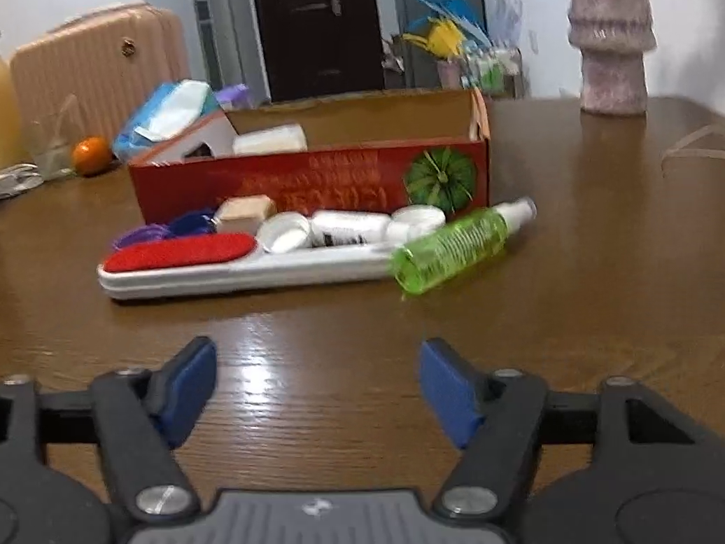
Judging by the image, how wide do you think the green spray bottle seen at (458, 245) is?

About 32 millimeters

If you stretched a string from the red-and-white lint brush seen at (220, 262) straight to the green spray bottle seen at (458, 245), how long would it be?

About 163 millimeters

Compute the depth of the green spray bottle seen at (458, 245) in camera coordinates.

About 335 millimeters

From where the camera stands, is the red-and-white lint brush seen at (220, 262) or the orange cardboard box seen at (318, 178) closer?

The red-and-white lint brush

